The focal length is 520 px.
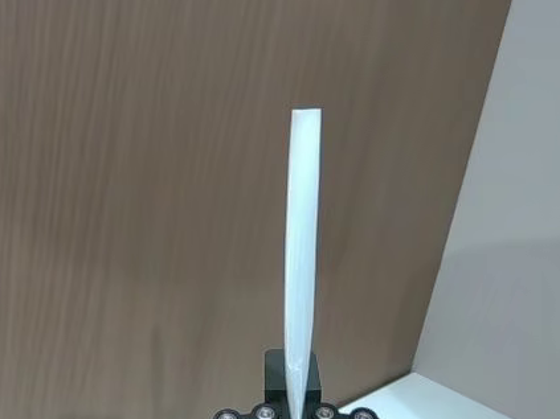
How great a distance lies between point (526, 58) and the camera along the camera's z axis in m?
0.655

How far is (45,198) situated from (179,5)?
5.52 inches

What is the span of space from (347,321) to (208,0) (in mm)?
393

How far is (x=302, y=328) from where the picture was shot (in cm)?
16.1

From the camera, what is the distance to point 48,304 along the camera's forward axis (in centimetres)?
29.8

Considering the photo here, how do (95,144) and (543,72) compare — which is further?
(543,72)

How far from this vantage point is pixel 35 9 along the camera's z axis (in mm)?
259

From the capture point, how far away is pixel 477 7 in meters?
0.616

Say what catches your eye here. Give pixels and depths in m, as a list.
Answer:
- straw (301, 329): 0.161 m
- wood wall (114, 196): 0.320 m

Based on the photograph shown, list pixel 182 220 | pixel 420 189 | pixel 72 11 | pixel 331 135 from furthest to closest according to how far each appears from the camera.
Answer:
pixel 420 189, pixel 331 135, pixel 182 220, pixel 72 11

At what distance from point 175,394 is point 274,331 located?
0.119m

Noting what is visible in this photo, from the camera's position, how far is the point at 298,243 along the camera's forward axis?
161mm

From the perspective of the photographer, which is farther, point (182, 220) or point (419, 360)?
point (419, 360)

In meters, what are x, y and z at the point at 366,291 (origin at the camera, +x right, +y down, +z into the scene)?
(0.101, 0.097, 0.613)

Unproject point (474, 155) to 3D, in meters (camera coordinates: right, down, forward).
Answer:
(0.260, -0.072, 0.704)

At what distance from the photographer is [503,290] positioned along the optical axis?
0.682 meters

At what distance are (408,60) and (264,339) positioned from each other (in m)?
0.314

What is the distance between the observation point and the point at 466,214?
710 mm
